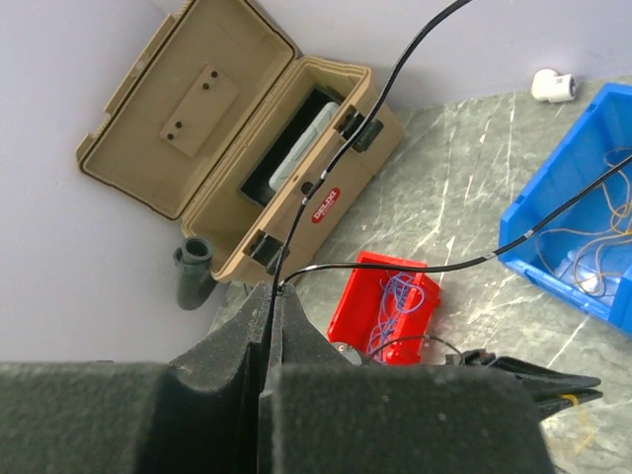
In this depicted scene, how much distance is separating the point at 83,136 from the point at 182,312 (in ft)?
1.397

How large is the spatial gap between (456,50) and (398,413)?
2.583ft

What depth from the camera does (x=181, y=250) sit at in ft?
2.393

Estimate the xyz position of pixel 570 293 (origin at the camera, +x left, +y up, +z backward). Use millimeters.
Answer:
(-289, -65, -503)

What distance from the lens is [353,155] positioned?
0.775 meters

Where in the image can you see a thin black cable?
(291, 231)

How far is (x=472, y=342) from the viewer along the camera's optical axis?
605mm

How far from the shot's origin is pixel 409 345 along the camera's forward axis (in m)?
0.614

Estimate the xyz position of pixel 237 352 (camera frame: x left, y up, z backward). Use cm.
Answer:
(1.5, -2.2, -8.2)

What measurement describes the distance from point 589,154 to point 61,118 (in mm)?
844

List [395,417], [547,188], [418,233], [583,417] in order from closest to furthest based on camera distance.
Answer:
[395,417]
[583,417]
[547,188]
[418,233]

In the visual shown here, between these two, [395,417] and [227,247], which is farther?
[227,247]

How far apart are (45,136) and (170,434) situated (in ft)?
2.856

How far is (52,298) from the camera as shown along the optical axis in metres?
0.770

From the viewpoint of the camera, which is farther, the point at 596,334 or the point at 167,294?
the point at 167,294

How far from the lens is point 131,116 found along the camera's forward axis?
0.783 m

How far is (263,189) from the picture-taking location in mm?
891

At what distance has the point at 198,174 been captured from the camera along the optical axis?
0.905m
